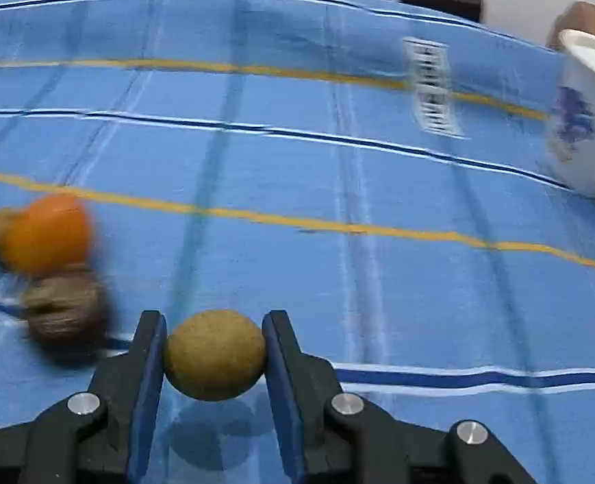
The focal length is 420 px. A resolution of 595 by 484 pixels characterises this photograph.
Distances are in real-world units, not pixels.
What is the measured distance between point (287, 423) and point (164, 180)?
6.51 inches

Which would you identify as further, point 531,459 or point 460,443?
point 531,459

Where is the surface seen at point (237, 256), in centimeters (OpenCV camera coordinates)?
(-2.7, 0.7, 18.7)

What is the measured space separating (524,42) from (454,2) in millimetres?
1608

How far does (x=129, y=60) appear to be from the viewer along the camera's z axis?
30.7 centimetres

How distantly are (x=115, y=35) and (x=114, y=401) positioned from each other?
338 mm

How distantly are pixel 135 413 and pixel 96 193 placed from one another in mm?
158

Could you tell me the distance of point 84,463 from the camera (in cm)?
6.2

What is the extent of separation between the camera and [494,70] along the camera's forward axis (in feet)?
1.018

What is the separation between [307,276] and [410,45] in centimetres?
23.0

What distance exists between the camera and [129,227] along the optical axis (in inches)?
7.49

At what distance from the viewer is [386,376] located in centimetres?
15.2

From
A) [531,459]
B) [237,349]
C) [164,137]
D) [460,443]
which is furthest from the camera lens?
[164,137]

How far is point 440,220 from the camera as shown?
0.218 meters

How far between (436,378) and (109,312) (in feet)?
0.414

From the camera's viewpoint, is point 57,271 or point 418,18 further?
point 418,18

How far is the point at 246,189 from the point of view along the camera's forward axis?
21.9 cm

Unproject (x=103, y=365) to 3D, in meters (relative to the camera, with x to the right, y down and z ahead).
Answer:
(-0.044, 0.030, 0.089)

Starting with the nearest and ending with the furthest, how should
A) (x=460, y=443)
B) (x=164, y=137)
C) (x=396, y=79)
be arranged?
(x=460, y=443), (x=164, y=137), (x=396, y=79)

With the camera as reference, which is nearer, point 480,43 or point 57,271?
point 57,271

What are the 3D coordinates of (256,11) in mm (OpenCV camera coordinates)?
(-27, -188, 307)

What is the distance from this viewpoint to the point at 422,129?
11.30 inches

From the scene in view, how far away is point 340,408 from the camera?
0.081 metres
